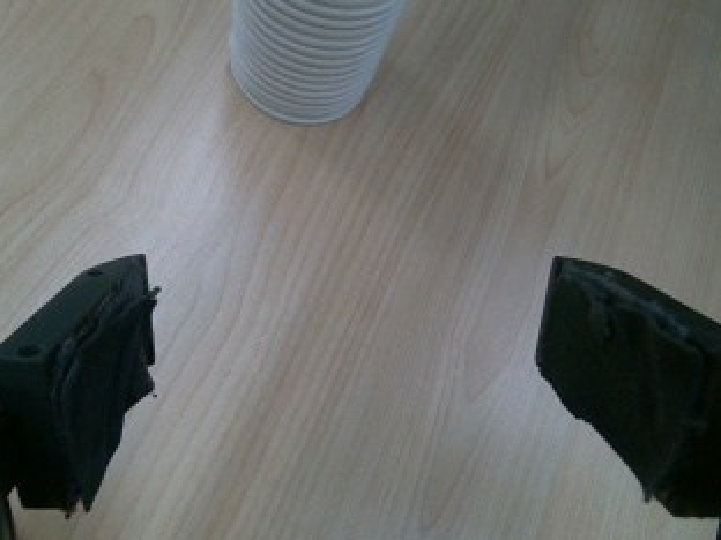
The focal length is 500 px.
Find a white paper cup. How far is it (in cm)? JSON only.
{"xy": [308, 42], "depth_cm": 19.7}
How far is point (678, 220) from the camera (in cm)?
26.9
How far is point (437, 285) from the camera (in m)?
0.24
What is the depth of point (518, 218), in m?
0.25
